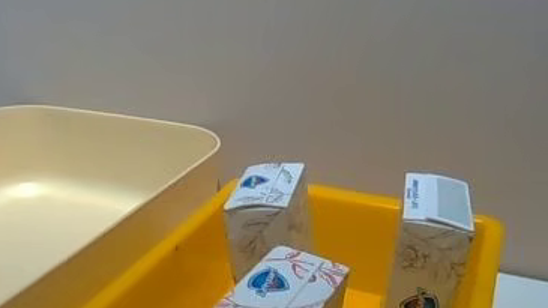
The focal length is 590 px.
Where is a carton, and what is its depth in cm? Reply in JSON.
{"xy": [434, 238], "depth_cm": 28.7}
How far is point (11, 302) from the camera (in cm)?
27.1
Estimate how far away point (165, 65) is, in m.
0.48
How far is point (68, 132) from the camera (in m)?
0.54
